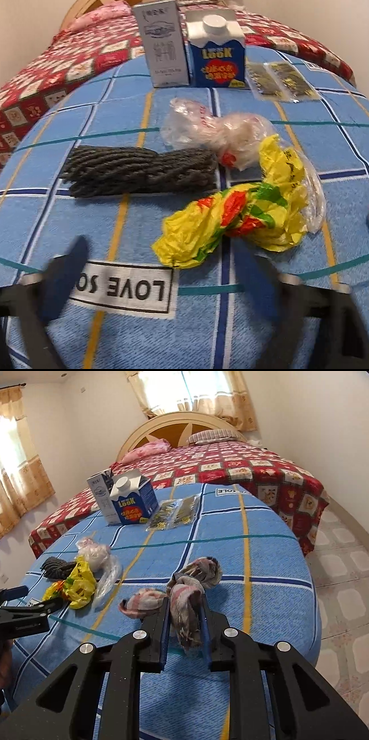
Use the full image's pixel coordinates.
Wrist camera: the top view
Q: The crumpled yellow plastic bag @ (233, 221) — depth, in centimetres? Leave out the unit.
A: 11.6
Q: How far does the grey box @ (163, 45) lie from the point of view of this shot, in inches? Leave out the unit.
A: 8.8
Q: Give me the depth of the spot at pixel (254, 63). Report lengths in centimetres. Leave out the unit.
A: 28.5
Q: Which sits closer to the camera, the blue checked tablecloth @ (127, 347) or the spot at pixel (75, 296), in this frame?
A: blue checked tablecloth @ (127, 347)
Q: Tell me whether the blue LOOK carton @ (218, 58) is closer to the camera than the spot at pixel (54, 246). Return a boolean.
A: False
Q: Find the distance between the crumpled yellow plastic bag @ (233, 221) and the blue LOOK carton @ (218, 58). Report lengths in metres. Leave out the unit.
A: 0.214
